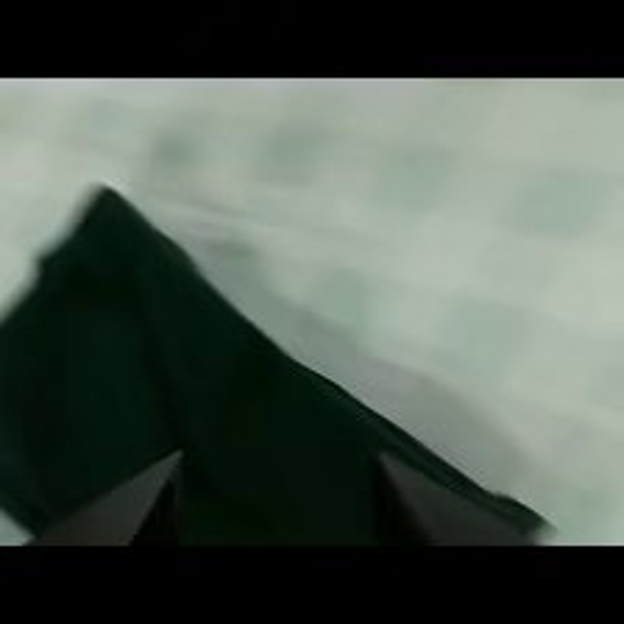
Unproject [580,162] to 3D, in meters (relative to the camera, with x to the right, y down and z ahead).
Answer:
(0.153, -0.091, 0.317)

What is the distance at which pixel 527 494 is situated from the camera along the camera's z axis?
0.982ft

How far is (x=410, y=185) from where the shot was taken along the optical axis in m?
0.351

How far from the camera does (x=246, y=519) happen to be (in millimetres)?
348

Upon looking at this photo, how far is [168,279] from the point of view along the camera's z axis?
0.400 metres

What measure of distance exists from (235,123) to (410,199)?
0.422 ft

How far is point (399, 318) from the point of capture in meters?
0.338

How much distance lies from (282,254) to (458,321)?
110 mm

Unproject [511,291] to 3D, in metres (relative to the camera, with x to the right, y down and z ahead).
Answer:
(0.120, -0.028, 0.319)

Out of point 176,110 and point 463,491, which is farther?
point 176,110

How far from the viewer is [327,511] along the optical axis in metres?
0.330

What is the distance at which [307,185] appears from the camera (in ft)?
1.238

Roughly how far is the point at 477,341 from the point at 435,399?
0.036 m

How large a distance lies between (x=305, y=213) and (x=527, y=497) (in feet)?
0.639

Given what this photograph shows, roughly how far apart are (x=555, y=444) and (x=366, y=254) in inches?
5.39

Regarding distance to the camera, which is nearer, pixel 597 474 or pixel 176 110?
pixel 597 474

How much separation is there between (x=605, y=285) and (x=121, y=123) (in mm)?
324

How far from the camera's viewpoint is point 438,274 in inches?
13.13

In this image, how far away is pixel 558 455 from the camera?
297mm

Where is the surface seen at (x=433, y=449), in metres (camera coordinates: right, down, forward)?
(0.082, 0.052, 0.323)
